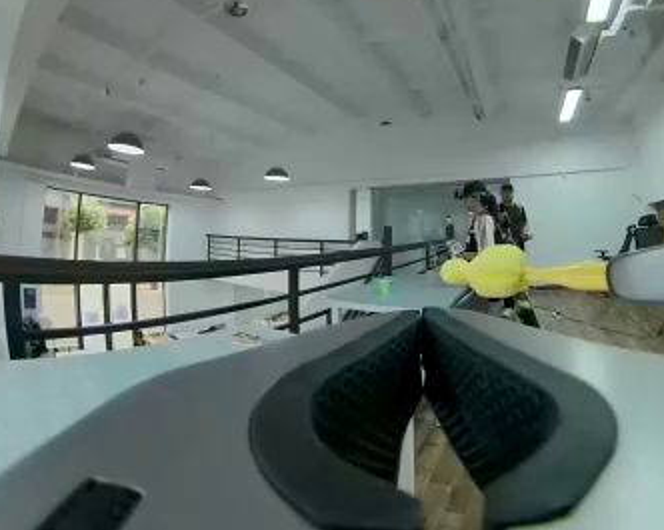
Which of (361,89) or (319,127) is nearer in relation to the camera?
(361,89)

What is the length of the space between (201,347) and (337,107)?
524.4cm

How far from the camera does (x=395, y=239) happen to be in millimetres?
6870

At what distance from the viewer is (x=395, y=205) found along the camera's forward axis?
22.008ft

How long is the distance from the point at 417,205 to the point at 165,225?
20.216 ft

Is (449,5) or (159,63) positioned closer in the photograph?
(449,5)

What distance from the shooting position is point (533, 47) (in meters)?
2.514

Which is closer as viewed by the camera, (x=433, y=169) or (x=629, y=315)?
(x=629, y=315)

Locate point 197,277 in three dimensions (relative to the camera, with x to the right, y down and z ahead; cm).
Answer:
(-61.1, 7.3, 142.6)

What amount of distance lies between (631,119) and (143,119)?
32.316 feet

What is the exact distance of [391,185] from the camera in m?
6.183

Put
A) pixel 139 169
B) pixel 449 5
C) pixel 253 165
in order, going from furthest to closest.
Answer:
pixel 253 165 > pixel 139 169 > pixel 449 5

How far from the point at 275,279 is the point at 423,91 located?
5.084 m

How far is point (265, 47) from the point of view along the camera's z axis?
11.548 feet

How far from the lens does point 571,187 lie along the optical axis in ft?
14.113

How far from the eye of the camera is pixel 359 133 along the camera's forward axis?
627.1cm

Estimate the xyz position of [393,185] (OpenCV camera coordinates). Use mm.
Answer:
(1259, -1672, 6172)

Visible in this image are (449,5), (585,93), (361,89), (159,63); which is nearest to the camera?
(449,5)

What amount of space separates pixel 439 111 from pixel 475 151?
113.1cm

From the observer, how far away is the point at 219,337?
49.17 inches

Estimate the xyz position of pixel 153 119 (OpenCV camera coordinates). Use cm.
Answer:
(-388.9, -270.0, 566.0)

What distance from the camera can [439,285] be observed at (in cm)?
226.7

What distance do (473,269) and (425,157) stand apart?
615.1cm
